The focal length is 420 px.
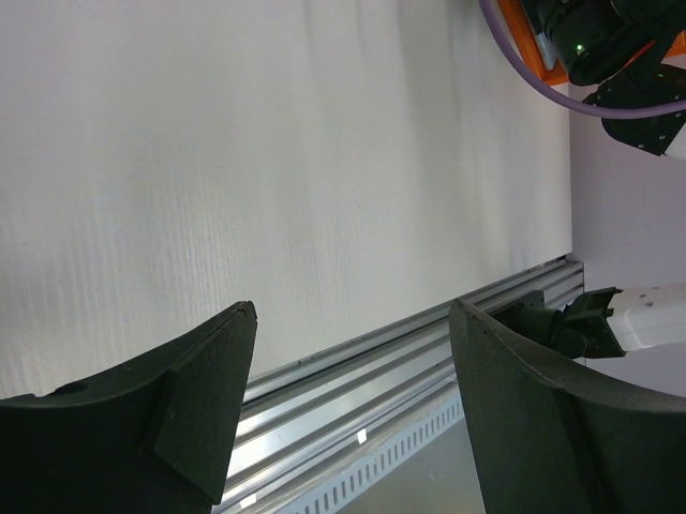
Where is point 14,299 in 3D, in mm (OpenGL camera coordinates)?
(-182, -23, -226)

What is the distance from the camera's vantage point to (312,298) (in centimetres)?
37.0

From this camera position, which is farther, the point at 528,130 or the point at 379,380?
the point at 528,130

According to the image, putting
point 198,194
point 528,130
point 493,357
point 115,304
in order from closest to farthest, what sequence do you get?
1. point 493,357
2. point 115,304
3. point 198,194
4. point 528,130

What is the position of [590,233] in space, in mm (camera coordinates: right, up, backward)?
(470, 46, -809)

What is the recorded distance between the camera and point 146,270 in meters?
0.273

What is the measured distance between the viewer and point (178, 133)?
0.283m

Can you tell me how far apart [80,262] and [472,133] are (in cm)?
46.0

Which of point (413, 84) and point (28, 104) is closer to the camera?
point (28, 104)

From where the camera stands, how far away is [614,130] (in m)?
0.382

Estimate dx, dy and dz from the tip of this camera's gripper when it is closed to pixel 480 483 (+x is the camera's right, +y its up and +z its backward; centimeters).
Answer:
(3.5, -4.3, 3.5)

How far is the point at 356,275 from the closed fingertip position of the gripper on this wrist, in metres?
0.257

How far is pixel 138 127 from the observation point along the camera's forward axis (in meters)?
0.265

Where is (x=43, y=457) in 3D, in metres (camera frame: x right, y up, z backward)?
(-0.039, -0.026, -0.053)

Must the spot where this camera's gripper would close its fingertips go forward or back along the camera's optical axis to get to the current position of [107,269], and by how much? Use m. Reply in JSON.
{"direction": "forward", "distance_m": 0.108}

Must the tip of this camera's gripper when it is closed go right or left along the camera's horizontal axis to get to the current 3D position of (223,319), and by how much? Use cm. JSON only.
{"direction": "left", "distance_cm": 3.7}

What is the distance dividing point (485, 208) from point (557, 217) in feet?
0.859

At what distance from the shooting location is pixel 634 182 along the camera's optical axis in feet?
2.427

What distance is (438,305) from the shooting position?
0.506m

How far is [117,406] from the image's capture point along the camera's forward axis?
0.064 m

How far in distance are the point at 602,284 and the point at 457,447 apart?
48.6cm

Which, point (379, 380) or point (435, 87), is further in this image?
point (435, 87)

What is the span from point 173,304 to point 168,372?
21.8cm

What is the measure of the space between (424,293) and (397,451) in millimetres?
177

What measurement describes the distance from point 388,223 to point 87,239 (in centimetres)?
27.2

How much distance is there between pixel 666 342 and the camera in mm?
456

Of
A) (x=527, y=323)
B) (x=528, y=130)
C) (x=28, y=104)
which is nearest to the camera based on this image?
(x=28, y=104)
